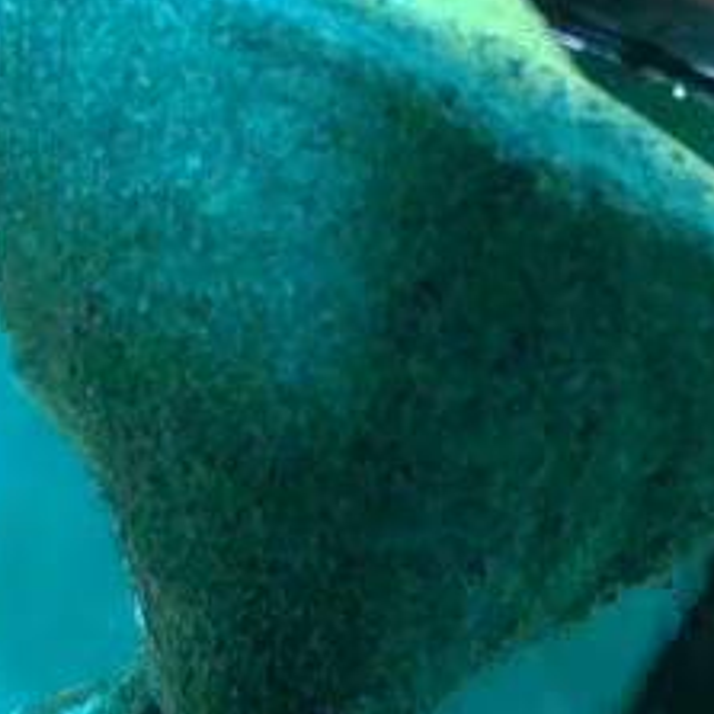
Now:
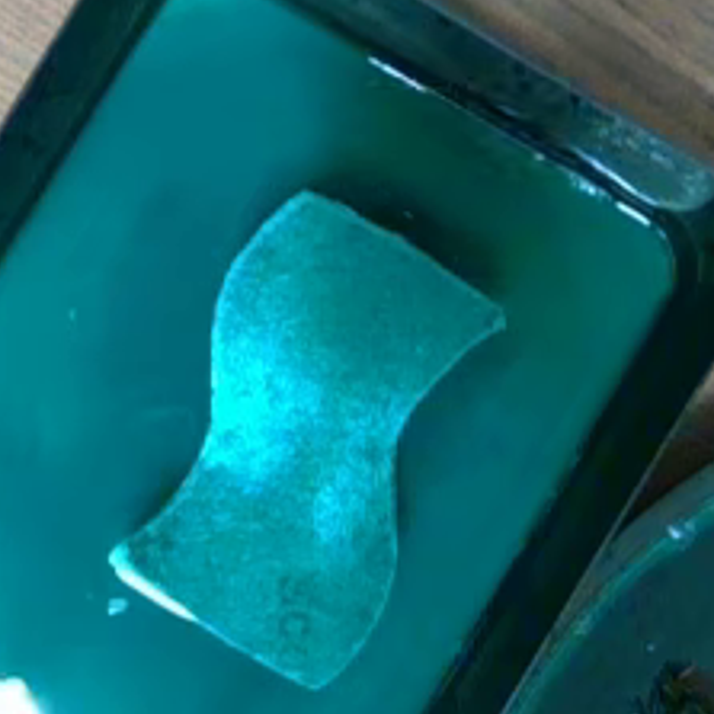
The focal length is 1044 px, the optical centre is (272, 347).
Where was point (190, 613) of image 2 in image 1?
out of view
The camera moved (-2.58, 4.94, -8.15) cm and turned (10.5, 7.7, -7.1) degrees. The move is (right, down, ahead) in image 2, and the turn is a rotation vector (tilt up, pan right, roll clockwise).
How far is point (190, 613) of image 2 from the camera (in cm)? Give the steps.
Match in image 1: out of view, so can't triangulate
Depth by eye ≈ 29.1 cm
